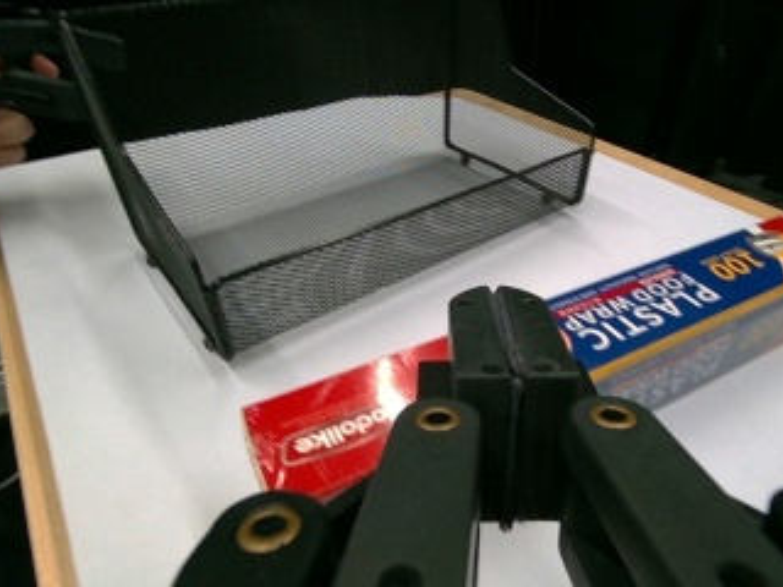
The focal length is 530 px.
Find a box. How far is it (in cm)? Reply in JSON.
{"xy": [669, 324], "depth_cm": 25.3}
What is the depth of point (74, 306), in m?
0.339
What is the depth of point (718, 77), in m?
1.508
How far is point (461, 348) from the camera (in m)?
0.085
